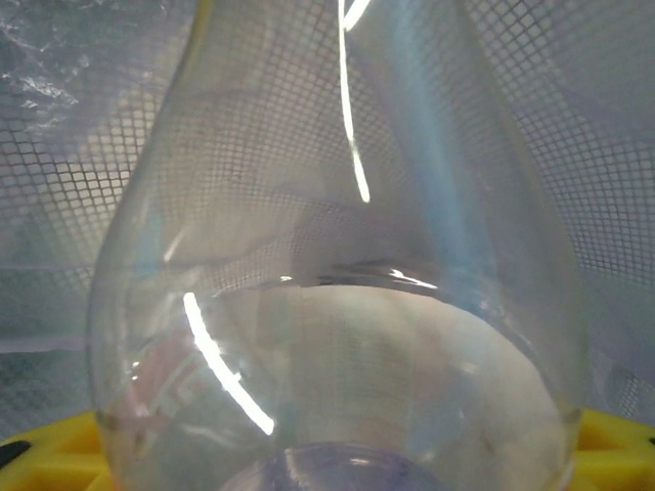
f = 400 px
1. How far into the scene is the surface at (39, 444), counting from the camera?
63 millimetres.
2. From this vantage point, how far off is the surface at (595, 450)?
60 millimetres.
3. The surface at (598, 429) and the surface at (595, 421): distance?
2 millimetres.
4. If I'm looking through this camera, how far away is the surface at (51, 439)?
65 millimetres.
